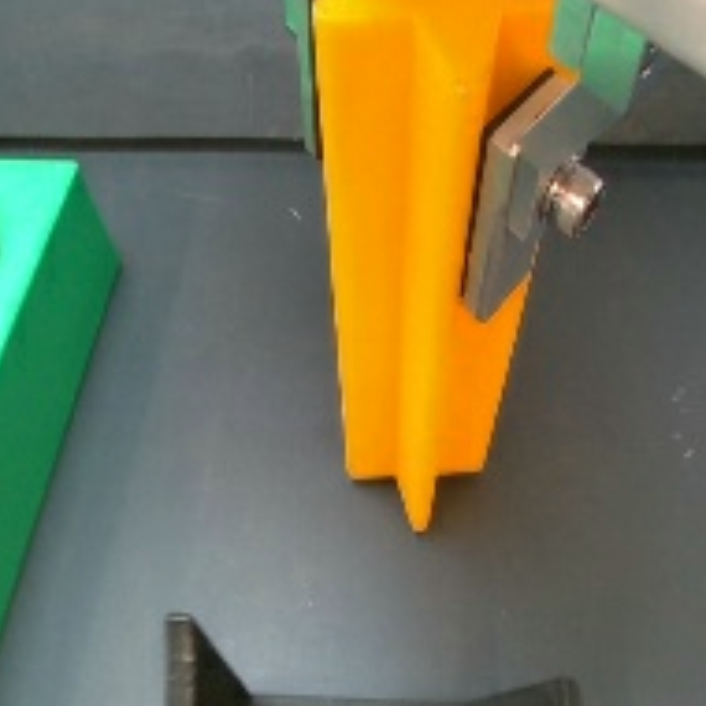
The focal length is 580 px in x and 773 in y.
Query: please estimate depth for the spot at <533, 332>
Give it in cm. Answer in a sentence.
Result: The spot at <533, 332> lies at roughly 26.0 cm from the camera.
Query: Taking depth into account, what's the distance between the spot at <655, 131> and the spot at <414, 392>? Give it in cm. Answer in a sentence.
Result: The 3D distance between the spot at <655, 131> and the spot at <414, 392> comes to 20.1 cm.
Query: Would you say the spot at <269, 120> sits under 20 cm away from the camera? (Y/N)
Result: N
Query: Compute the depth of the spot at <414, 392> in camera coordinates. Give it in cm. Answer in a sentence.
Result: In camera coordinates, the spot at <414, 392> has a depth of 18.2 cm.
